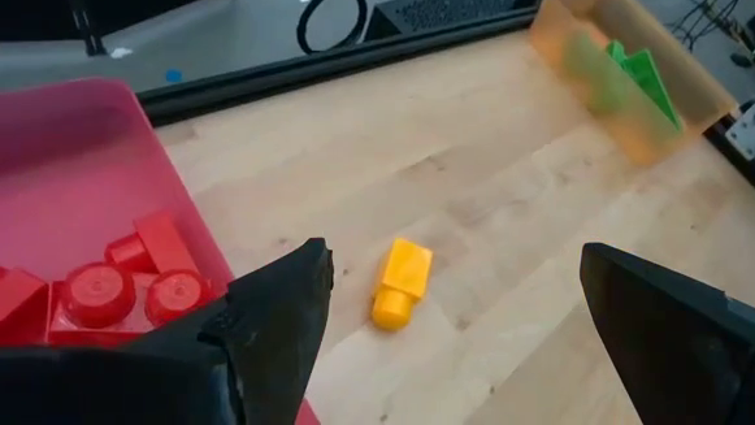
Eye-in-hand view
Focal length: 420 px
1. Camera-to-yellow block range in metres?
approximately 0.29 metres
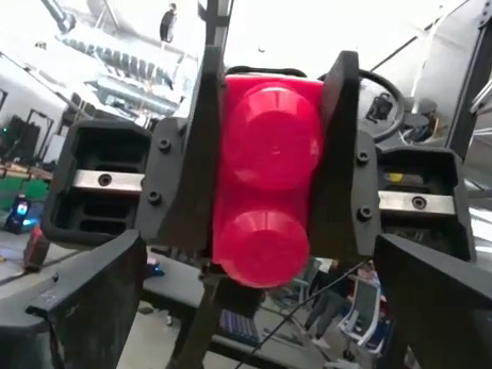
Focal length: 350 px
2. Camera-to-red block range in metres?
approximately 0.10 metres
